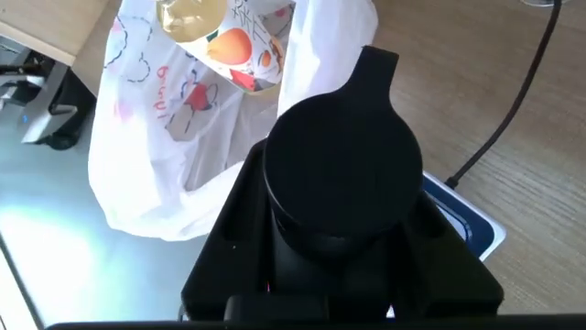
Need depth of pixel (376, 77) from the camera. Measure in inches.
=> 3 in
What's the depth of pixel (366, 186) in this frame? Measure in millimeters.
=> 66 mm
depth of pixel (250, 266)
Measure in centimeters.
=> 7 cm
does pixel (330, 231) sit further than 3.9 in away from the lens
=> Nope
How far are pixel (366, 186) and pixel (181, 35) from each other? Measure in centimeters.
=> 26 cm
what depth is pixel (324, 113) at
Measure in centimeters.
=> 8 cm
